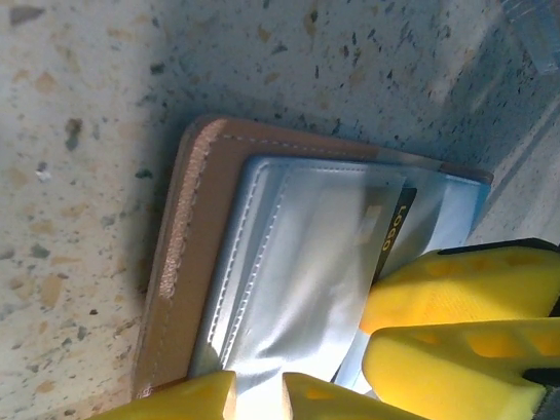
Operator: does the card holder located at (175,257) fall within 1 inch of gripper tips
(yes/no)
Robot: No.
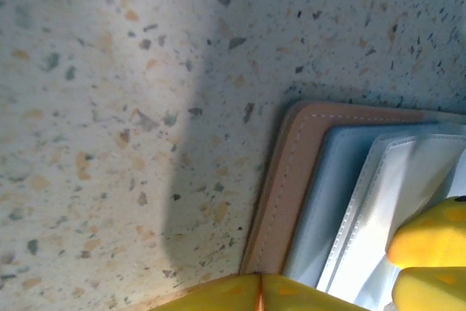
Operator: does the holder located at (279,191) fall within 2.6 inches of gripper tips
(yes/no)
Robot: Yes.
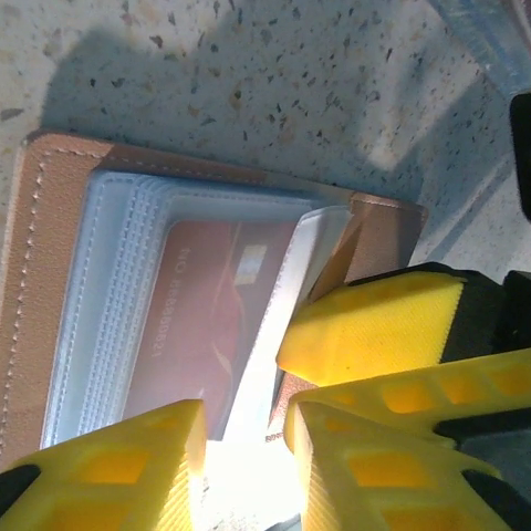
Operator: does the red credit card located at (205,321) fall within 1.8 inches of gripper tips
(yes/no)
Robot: Yes.
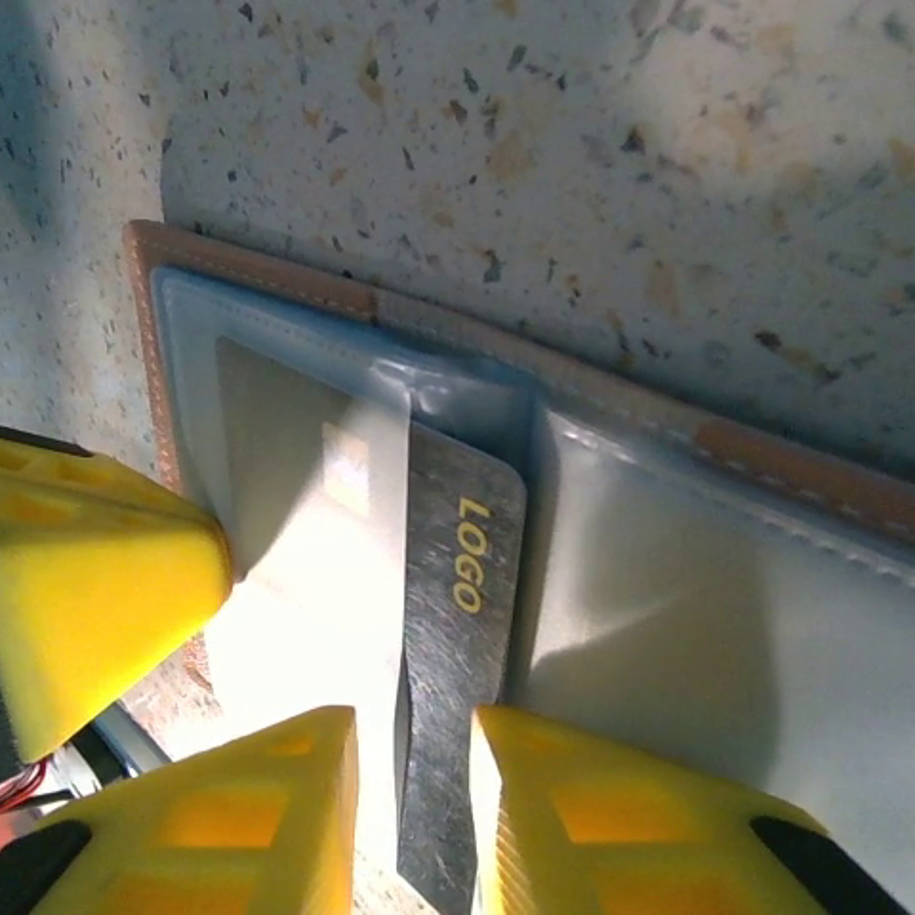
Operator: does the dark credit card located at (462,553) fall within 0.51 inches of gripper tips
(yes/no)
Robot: No.
